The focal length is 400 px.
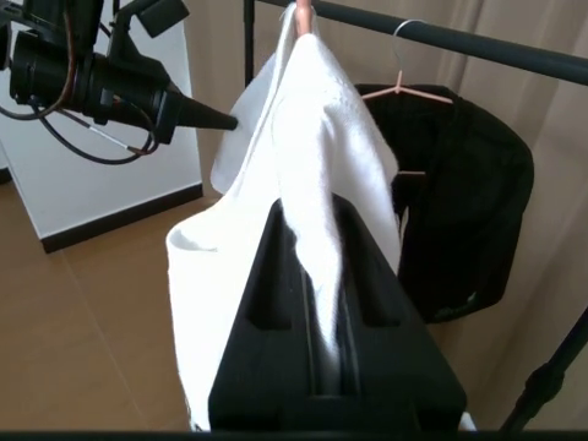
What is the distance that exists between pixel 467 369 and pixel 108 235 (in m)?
1.61

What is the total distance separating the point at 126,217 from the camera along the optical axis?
1.96 meters

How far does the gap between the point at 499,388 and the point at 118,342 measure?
1.26 m

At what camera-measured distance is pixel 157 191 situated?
202.8cm

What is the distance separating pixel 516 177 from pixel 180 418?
1.13 meters

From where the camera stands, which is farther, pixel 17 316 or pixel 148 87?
pixel 17 316

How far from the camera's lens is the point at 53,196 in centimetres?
173.8

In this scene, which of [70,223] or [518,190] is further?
[70,223]

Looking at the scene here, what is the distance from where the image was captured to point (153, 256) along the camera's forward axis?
1.77 m

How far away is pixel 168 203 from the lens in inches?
81.64

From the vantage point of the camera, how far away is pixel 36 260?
1719mm

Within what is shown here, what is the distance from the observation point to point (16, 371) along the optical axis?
1299 millimetres

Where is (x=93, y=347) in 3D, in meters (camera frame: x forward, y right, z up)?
(1.385, -0.720, -0.456)

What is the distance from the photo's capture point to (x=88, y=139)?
1662mm

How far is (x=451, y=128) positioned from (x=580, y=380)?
0.73 metres

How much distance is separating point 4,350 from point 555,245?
1.71 metres

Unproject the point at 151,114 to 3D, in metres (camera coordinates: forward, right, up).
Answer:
(0.381, -0.140, 0.104)

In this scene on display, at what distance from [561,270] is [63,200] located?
74.16 inches

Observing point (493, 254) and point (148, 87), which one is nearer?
point (148, 87)

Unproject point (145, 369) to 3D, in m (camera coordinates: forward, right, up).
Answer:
(1.329, -0.511, -0.510)

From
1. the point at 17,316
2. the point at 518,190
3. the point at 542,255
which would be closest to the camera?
the point at 518,190

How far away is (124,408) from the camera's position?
1.22 m

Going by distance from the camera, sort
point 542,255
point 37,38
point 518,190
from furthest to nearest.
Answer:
point 542,255
point 518,190
point 37,38
